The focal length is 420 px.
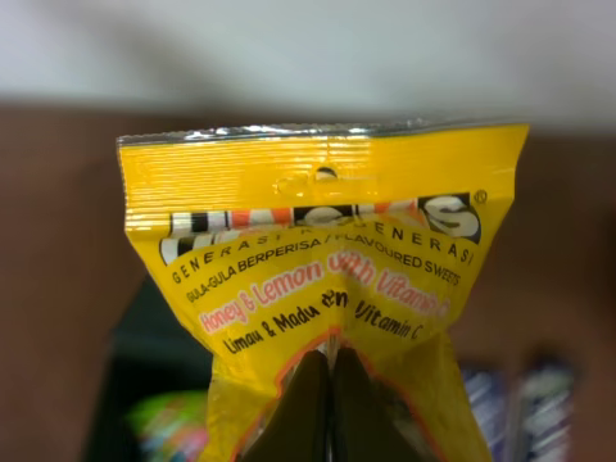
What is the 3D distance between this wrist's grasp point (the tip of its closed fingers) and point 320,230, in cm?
3.6

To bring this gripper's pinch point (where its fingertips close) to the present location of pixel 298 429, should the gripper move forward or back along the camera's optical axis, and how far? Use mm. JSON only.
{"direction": "back", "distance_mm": 32}

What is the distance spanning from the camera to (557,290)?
0.333 metres

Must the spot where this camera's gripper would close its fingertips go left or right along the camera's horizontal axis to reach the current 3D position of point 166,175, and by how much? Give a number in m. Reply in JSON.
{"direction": "left", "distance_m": 0.040}

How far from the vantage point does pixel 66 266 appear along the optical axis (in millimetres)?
433

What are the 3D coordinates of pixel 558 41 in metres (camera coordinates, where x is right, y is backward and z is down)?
(0.197, -0.315, -0.148)

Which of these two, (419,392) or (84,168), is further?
(84,168)

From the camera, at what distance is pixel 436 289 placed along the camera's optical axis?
0.103m

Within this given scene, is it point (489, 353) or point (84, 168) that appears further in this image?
point (84, 168)

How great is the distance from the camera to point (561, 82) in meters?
0.346

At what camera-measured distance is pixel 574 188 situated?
364 mm

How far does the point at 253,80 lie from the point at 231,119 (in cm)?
6.1

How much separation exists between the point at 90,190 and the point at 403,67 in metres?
0.356

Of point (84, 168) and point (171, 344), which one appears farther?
point (84, 168)

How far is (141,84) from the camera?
483 millimetres

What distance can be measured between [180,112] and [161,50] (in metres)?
0.076

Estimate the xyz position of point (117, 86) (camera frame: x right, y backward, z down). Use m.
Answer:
(-0.224, -0.495, -0.170)

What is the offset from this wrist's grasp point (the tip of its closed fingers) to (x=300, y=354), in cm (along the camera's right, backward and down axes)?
(-0.5, 0.1, -0.7)

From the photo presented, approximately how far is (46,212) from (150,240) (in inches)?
17.06

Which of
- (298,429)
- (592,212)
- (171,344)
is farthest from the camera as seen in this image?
(592,212)

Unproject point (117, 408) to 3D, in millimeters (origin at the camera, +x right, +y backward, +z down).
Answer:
(-138, -307, 130)

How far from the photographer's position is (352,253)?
98 mm

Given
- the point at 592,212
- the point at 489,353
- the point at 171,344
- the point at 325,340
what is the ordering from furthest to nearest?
the point at 592,212
the point at 489,353
the point at 171,344
the point at 325,340

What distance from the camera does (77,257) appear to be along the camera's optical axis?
0.435 meters

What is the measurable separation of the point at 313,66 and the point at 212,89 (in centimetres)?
12.6

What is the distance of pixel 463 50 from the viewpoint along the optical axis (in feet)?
1.127

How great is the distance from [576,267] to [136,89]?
0.493 m
